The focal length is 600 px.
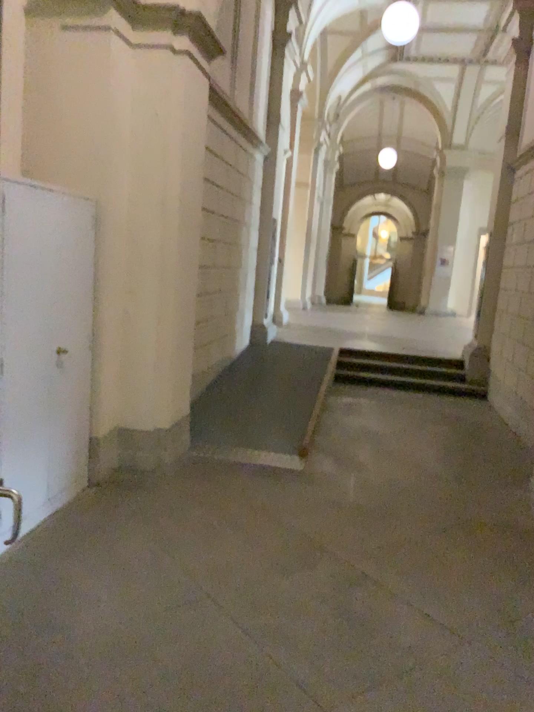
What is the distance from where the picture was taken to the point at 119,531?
11.1ft

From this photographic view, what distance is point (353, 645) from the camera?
2.55m

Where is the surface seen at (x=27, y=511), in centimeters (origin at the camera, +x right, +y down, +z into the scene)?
(-125, 86, 312)

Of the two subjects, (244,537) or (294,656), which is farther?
(244,537)

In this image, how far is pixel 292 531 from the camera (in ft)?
11.7

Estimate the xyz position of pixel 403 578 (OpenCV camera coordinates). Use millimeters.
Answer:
(725, 1215, 3143)

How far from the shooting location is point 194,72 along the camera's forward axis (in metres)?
4.17

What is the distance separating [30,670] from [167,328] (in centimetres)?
245

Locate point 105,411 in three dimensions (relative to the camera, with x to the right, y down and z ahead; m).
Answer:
(-1.10, 0.43, 4.07)

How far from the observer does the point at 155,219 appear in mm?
4070

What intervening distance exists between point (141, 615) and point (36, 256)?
182 centimetres

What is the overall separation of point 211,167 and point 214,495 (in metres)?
2.55

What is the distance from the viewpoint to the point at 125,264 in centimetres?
395

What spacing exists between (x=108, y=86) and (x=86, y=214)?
87 centimetres

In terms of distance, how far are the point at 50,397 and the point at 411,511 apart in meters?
2.42

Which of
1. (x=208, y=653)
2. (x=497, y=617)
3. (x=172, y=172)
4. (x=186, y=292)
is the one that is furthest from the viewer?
(x=186, y=292)

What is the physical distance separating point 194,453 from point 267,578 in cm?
187

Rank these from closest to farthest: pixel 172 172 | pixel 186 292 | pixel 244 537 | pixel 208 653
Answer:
pixel 208 653 < pixel 244 537 < pixel 172 172 < pixel 186 292

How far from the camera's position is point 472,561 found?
11.1ft

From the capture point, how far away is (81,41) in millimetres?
3602

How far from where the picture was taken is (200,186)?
447 cm

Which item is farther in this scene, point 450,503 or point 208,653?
point 450,503

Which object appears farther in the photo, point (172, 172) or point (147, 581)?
point (172, 172)
